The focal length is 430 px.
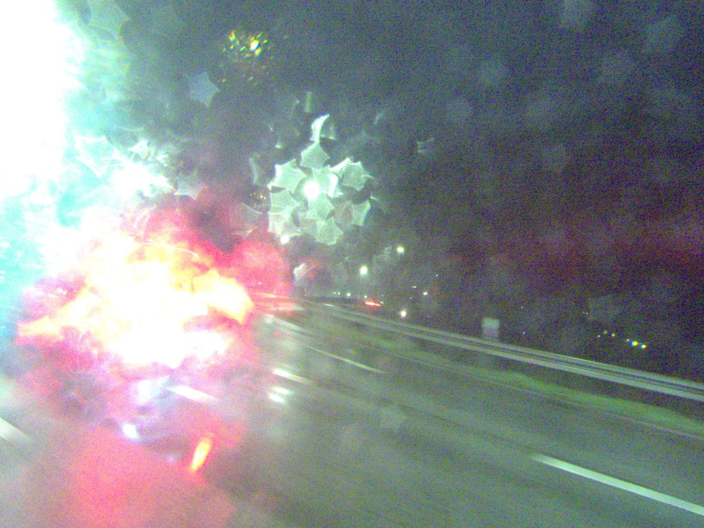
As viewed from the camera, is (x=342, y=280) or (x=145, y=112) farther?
(x=342, y=280)

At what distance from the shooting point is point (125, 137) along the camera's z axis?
136 inches

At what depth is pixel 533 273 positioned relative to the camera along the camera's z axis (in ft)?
75.2

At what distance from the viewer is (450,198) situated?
60.9ft

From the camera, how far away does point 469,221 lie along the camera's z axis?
18880 mm

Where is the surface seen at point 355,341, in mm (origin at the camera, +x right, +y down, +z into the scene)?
(105, 2080, 12134)

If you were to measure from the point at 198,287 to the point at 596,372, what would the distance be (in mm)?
7259

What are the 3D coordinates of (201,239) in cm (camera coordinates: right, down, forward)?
(-176, -28, 523)

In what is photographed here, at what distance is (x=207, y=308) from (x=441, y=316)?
1582 centimetres

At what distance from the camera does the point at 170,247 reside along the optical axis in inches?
247

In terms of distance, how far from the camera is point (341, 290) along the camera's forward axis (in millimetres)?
42341

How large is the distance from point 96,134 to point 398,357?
1435 centimetres

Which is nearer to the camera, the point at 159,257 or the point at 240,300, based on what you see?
the point at 159,257

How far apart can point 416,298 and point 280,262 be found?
11831mm

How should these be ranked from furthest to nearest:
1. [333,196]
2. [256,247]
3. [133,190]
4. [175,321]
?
[333,196]
[256,247]
[175,321]
[133,190]

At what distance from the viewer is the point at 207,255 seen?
19.0ft

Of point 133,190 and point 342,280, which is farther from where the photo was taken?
point 342,280

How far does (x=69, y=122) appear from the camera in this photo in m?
16.8

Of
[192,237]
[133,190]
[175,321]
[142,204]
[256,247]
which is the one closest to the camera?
[142,204]

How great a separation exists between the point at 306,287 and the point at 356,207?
706cm

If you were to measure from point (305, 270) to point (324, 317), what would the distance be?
59.1ft

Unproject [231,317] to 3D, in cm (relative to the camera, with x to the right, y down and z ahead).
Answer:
(-144, 62, 530)

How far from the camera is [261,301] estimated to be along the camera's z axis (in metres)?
24.6
